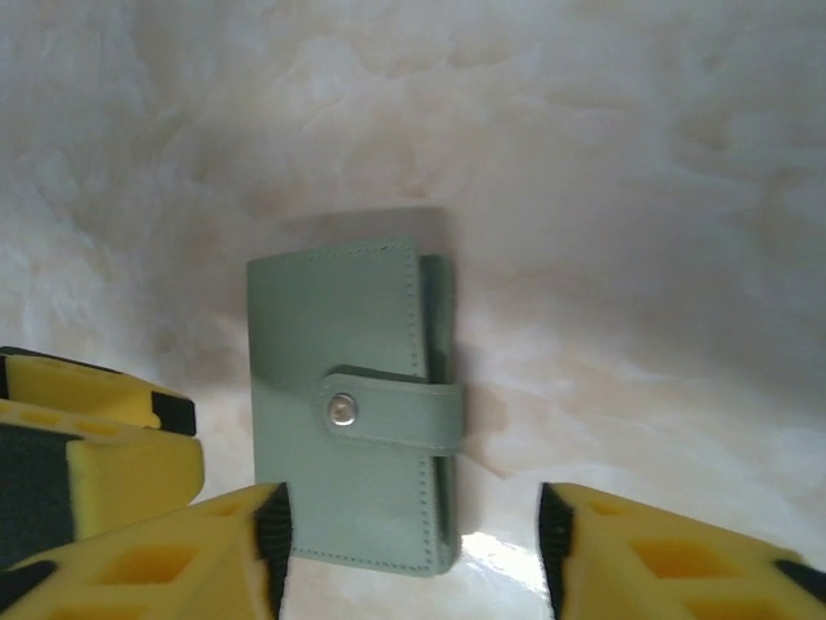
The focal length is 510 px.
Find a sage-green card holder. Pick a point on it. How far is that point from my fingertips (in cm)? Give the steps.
Where the fingertips would meet: pixel (416, 507), depth ≈ 9.3 cm
Sage-green card holder: pixel (356, 397), depth ≈ 15.9 cm
Forward = object depth - fingertip depth = 15.9 - 9.3 = 6.6 cm
Right of the fingertips ≈ -1.8 cm
Down from the fingertips ≈ -1.0 cm
Straight-line distance = √(forward² + right² + down²) = √(6.6² + (-1.8)² + (-1.0)²) = 6.9 cm
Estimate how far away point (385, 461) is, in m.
0.160
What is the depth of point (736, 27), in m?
0.128
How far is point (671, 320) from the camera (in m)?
0.135
